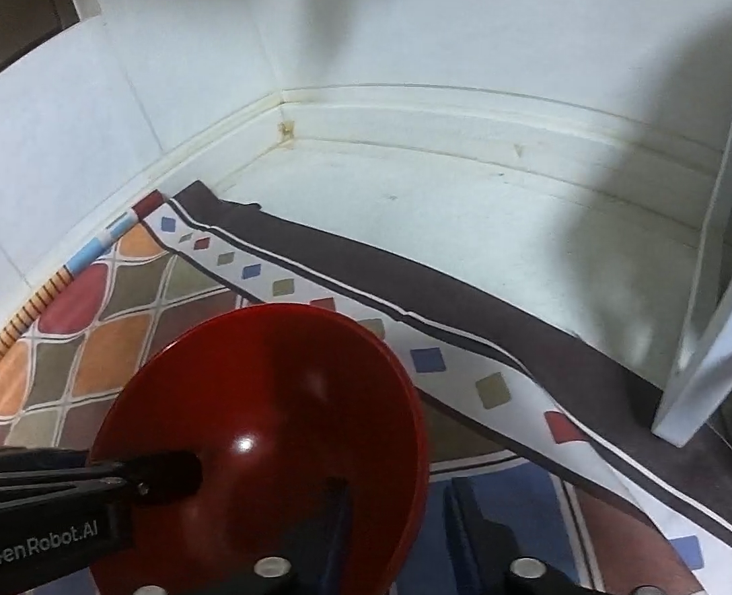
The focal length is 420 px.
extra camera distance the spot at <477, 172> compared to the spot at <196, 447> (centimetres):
16.2
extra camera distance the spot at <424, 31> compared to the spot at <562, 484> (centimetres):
15.7
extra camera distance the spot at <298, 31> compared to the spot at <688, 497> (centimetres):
24.8
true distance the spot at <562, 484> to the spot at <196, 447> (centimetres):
14.1
